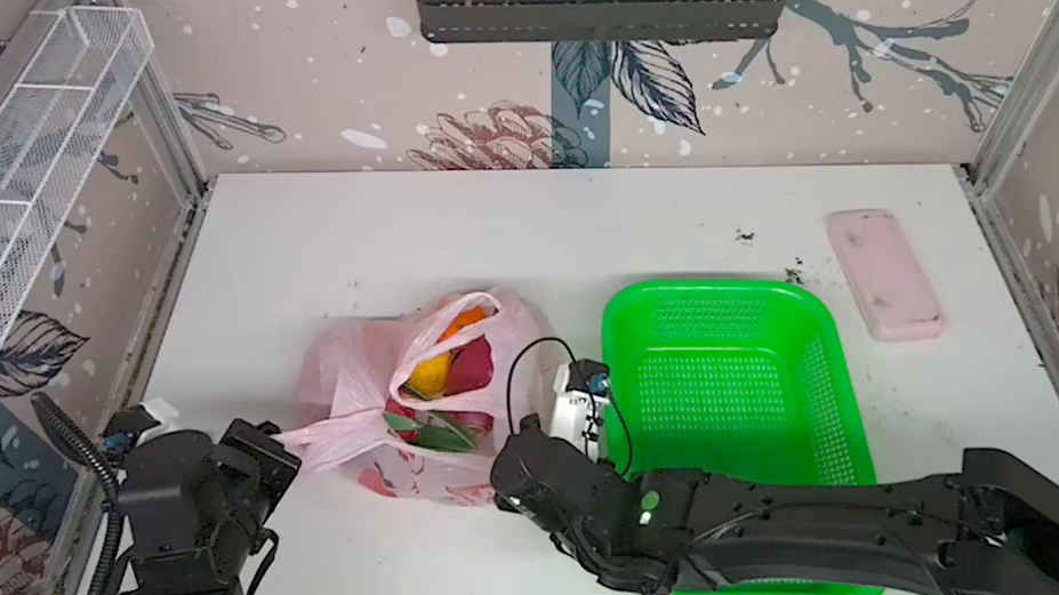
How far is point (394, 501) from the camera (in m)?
0.882
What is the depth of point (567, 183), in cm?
127.9
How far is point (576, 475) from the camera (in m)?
0.617
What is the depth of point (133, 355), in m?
1.114
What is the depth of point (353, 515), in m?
0.885
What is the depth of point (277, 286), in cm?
112.4
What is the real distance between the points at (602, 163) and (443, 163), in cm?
24.7
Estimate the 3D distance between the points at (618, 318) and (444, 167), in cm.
45.0
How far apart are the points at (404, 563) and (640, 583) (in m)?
0.368
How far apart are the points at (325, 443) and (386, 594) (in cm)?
22.6
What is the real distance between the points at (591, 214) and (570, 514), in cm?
68.9
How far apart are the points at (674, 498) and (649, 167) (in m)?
0.746
